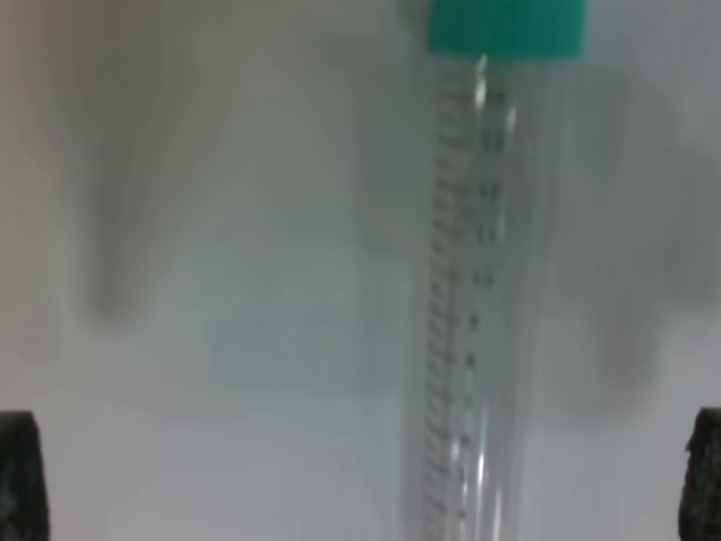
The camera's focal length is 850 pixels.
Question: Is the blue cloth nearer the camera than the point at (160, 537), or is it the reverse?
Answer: Not in the image

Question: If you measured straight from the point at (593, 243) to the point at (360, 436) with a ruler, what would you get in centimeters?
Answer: 4.8

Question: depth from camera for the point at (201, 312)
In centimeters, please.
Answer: 13.5

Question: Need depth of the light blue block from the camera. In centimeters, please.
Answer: Not found

